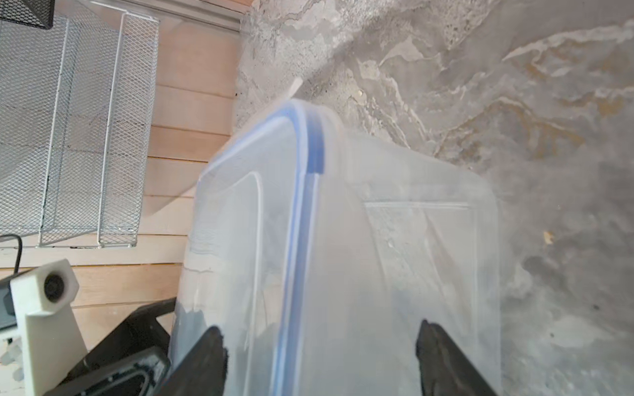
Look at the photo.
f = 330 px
the spot at (x=180, y=379) further than 20 centimetres from cam
no
depth from camera for the spot at (x=599, y=65)
Use cm.
9.9
As seen in the photo, which lies farther from the camera: the spot at (x=165, y=288) or the spot at (x=554, y=196)?
spot at (x=165, y=288)
In this picture, how far from the camera is the spot at (x=512, y=200), in cm?
12.7
does the spot at (x=501, y=289) sit closer to the lens than the spot at (x=60, y=246) does
yes
I want to know how far the spot at (x=512, y=200) is from the spot at (x=599, y=65). Use cm.
5.0
From the spot at (x=165, y=288), how far is the spot at (x=554, y=196), in cm?
67.5
How much distance lies between the spot at (x=60, y=246) and the spot at (x=501, y=289), point to point, in cm?
58.6
